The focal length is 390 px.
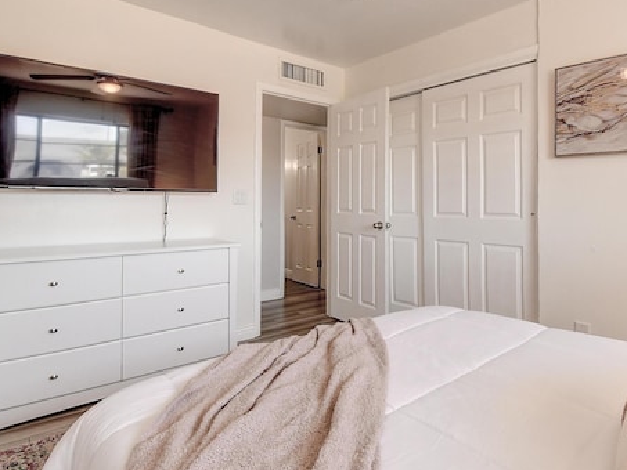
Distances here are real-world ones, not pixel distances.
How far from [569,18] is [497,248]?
1.58m

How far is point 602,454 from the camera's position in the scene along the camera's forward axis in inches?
29.2

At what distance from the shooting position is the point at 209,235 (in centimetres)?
325

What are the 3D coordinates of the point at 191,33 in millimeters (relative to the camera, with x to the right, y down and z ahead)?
(-930, -1581, 3095)

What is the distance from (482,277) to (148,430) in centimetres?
247

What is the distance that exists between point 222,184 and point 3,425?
1.93 meters

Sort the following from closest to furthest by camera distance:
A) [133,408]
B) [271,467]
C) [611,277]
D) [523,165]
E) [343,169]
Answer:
[271,467], [133,408], [611,277], [523,165], [343,169]

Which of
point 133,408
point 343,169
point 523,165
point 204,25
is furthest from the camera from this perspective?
point 343,169

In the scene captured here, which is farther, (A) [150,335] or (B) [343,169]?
(B) [343,169]

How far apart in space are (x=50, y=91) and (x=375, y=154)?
2.27 m

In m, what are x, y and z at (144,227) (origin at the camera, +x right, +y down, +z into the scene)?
(-1.19, -0.06, 2.97)

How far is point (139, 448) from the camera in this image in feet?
2.88

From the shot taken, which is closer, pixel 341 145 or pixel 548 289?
pixel 548 289

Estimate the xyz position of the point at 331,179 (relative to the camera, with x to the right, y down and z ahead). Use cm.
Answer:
(20, -57, 388)

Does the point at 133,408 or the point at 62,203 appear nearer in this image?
the point at 133,408

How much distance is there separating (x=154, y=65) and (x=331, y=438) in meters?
2.99

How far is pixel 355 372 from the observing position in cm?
109

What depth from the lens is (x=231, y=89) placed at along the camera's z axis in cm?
328

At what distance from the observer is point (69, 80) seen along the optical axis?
253cm

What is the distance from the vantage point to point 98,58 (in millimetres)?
2768

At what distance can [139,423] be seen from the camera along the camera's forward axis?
1009mm

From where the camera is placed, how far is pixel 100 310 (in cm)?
237

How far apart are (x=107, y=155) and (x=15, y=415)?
151 centimetres
